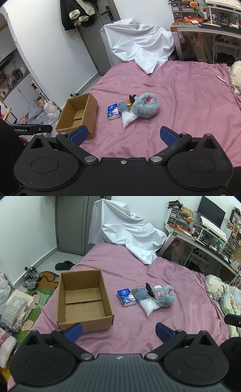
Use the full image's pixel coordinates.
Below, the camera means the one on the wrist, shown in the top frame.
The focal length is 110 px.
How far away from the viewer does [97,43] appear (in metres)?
1.417

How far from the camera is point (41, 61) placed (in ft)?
3.449

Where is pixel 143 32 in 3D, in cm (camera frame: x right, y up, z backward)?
(17.4, 58.1, -85.1)

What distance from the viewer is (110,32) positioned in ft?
2.671

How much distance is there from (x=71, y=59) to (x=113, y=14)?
2.749 feet

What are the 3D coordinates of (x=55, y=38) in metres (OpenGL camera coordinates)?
(-0.891, 0.797, -1.120)

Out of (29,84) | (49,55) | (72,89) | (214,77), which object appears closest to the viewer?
(214,77)

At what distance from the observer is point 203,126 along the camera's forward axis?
0.950ft

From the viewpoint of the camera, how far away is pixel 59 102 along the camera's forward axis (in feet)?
4.489

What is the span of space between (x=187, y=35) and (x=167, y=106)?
0.771m

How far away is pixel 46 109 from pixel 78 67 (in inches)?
29.62

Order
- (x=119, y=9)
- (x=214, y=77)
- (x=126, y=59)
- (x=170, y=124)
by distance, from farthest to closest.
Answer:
(x=119, y=9) → (x=126, y=59) → (x=214, y=77) → (x=170, y=124)

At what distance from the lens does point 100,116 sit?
1.647 feet

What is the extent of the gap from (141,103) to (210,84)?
353 mm

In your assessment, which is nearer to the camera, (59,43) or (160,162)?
(160,162)

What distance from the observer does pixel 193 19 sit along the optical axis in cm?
54.9

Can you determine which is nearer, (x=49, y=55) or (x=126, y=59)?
(x=126, y=59)

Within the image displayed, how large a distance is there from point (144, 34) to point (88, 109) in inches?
31.56

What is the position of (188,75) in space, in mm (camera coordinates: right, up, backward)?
(321, 118, -483)

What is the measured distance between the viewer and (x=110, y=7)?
941 mm

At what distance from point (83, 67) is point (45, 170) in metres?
1.753

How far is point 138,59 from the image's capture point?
0.745m
